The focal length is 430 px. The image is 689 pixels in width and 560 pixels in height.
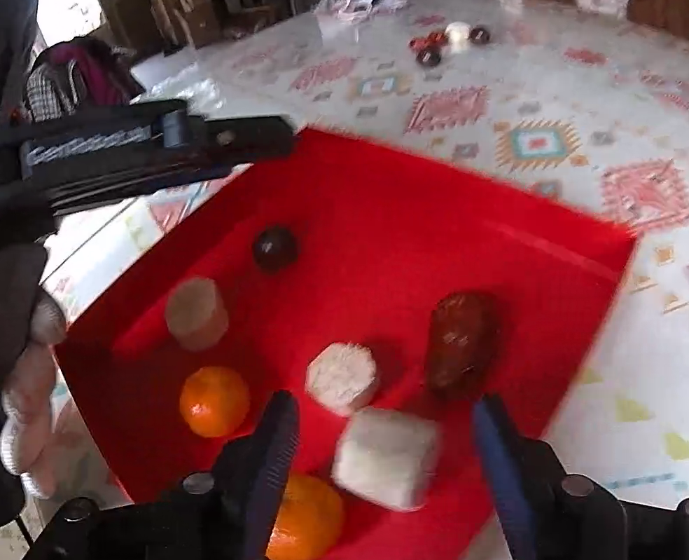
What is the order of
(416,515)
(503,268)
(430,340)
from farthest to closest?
(503,268), (430,340), (416,515)

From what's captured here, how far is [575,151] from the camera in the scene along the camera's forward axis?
27.5cm

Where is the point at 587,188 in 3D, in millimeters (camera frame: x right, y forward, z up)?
(159, 248, 62)

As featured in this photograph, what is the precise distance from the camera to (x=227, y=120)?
0.480 ft

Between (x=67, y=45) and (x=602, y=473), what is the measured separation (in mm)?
1372

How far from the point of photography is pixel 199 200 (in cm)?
33.9

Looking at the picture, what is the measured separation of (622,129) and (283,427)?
342 millimetres

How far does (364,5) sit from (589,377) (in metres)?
0.70

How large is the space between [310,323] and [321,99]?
0.28 m

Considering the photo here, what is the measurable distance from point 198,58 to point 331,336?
157.58 inches

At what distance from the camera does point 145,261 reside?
0.25m

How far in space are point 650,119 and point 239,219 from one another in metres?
0.35

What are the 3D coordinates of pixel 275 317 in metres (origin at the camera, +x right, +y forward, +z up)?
(-0.038, 0.234, -0.021)

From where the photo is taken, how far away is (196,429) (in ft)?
0.59

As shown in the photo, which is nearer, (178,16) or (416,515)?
(416,515)

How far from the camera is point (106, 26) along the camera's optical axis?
12.160ft

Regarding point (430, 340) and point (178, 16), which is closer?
point (430, 340)

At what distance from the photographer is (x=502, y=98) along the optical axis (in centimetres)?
34.3

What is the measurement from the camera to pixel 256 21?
3.42 meters

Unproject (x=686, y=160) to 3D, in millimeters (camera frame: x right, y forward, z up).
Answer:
(260, 244, 95)

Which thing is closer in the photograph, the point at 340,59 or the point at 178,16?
the point at 340,59

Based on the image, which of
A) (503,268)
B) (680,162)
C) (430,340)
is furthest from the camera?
(680,162)

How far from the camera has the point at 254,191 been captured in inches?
11.53
